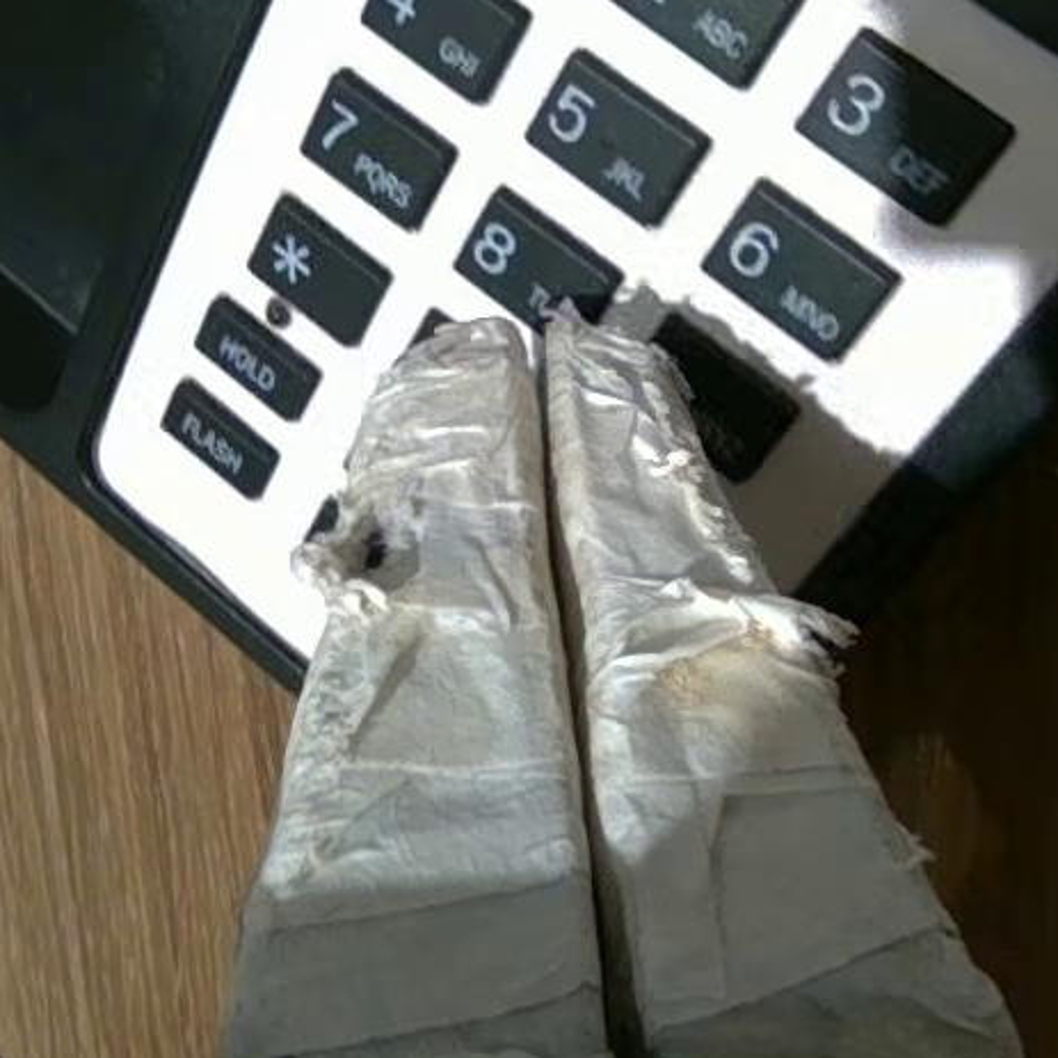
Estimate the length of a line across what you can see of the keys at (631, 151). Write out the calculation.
Real size ≈ 1.4 cm
Opposite edges: (549, 94), (682, 186)
Size in the image = √((682 − 549)² + (186 − 94)²) = 162 px
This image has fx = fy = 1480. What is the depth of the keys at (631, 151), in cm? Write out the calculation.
Distance from the camera = focal length × real size ÷ size in the image = 1480 × 1.4 ÷ 162 = 12.8 cm
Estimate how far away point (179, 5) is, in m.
0.148
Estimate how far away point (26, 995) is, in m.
0.258
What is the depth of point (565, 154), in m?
0.133
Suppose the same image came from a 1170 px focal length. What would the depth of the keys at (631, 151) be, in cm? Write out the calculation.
Distance from the camera = focal length × real size ÷ size in the image = 1170 × 1.4 ÷ 162 = 10.1 cm
